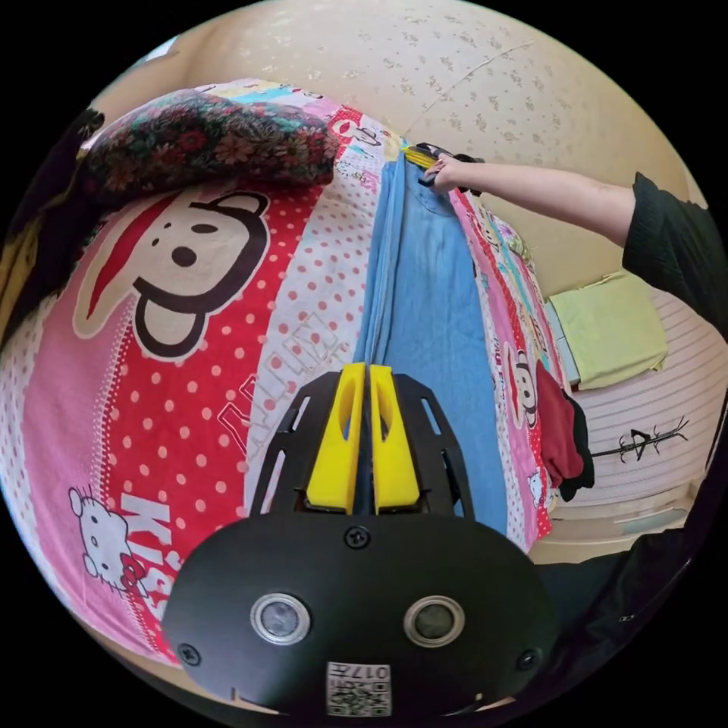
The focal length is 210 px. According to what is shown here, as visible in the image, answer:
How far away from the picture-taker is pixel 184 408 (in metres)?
0.10

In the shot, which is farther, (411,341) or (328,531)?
(411,341)

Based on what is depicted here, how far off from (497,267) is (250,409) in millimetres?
762

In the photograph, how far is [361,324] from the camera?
0.18m

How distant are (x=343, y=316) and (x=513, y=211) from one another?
4.893 feet

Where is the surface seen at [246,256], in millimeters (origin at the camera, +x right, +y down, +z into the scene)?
(-97, -92, 142)

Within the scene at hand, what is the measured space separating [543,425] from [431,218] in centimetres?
52.6

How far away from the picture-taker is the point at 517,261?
895 mm

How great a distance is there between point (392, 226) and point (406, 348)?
177 millimetres

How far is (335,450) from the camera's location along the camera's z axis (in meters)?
0.08

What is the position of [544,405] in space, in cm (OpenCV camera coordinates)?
(46.7, 9.1, 44.4)

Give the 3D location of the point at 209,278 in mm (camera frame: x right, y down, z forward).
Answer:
(-116, -68, 123)

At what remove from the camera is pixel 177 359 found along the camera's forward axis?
103mm

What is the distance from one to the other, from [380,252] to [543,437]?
0.53 metres

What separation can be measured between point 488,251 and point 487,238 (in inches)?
4.57

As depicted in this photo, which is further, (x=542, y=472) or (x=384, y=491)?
(x=542, y=472)

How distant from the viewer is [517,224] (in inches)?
38.27

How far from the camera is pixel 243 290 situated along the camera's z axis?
0.448ft

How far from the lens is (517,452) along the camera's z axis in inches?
12.82

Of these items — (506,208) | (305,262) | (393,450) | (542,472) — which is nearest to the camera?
(393,450)

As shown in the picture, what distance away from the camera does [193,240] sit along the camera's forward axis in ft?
0.39

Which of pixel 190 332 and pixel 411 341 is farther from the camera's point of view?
pixel 411 341

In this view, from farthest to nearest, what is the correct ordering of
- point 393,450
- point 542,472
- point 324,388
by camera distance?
point 542,472 → point 324,388 → point 393,450
